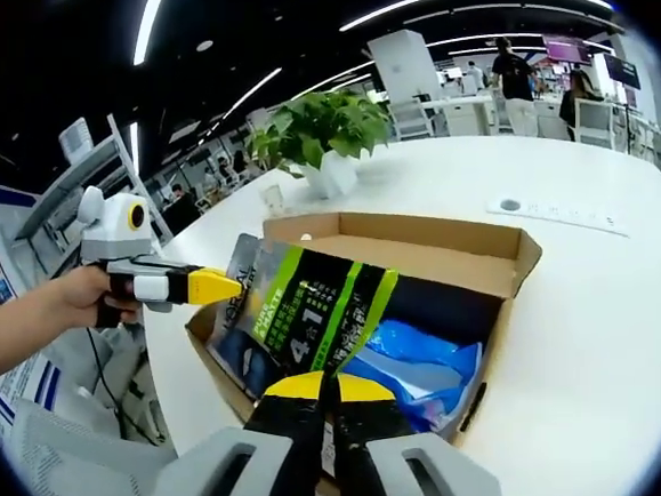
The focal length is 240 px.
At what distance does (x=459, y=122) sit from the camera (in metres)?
2.33

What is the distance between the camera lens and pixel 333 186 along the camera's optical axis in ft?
2.11

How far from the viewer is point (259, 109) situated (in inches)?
211.75

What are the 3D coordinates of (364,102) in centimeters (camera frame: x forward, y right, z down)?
(54.0, 8.9, -37.8)

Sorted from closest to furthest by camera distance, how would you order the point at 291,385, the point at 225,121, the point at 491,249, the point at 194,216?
the point at 291,385 < the point at 491,249 < the point at 194,216 < the point at 225,121

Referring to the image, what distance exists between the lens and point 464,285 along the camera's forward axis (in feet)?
0.48

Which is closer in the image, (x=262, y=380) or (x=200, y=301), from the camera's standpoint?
(x=262, y=380)

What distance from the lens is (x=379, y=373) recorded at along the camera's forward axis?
0.15 metres

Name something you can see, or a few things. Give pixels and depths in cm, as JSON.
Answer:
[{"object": "glossy black-and-green soft pouch", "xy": [307, 309], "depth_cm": 13.9}]

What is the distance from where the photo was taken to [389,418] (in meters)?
0.06

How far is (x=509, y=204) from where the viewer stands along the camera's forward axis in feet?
1.12

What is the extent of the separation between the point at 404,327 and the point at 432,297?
36 mm

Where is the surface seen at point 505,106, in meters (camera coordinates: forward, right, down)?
(1.748, 1.862, -1.540)

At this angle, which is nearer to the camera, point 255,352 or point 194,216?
point 255,352

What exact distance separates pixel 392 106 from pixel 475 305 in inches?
131.09

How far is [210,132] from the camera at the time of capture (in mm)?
5125

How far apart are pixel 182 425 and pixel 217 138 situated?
21.359 feet

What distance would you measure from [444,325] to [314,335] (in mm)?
108
